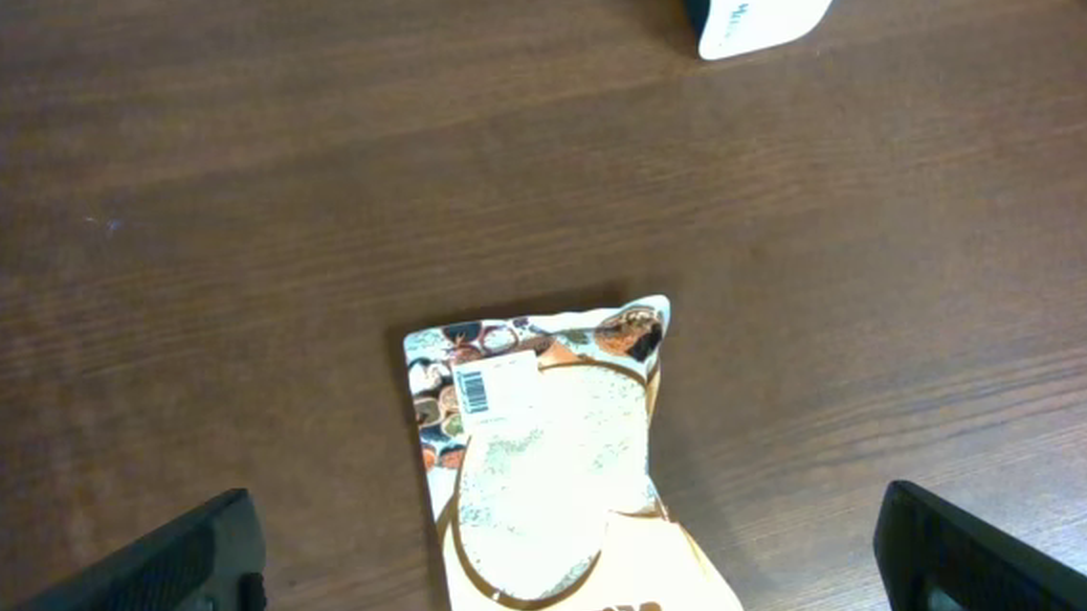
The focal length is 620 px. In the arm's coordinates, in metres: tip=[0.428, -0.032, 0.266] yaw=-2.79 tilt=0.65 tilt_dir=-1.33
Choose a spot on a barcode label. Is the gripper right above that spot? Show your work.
Barcode label: at (498, 382)
Where the gripper would land: (529, 447)
Error right in the image ≈ -0.019 m
Error up in the image ≈ 0.037 m
Image right, in the arm's axes = (cos(yaw), sin(yaw)) = (cos(-2.79), sin(-2.79)) = (-0.939, -0.344)
Image up, in the arm's axes = (-sin(yaw), cos(yaw)) = (0.344, -0.939)
Move = error right × image right + error up × image up = -0.019 × (-0.939, -0.344) + 0.037 × (0.344, -0.939) = (0.031, -0.028) m
New position = tip + move = (0.428, -0.032) + (0.031, -0.028) = (0.459, -0.060) m
Distance to move = √(0.031² + (-0.028)²) = 0.042 m
Lined up (within 0.02 m)? 0.042 ≥ 0.02, so no
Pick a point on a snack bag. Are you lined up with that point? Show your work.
Snack bag: at (575, 565)
Where the gripper would land: (529, 447)
Error right in the image ≈ 0.026 m
Error up in the image ≈ -0.063 m
Image right, in the arm's axes = (cos(yaw), sin(yaw)) = (cos(-2.79), sin(-2.79)) = (-0.939, -0.344)
Image up, in the arm's axes = (-sin(yaw), cos(yaw)) = (0.344, -0.939)
Move = error right × image right + error up × image up = 0.026 × (-0.939, -0.344) + (-0.063) × (0.344, -0.939) = (-0.046, 0.050) m
New position = tip + move = (0.428, -0.032) + (-0.046, 0.050) = (0.382, 0.018) m
Distance to move = √((-0.046)² + 0.050²) = 0.068 m
Lined up (within 0.02 m)? 0.068 ≥ 0.02, so no
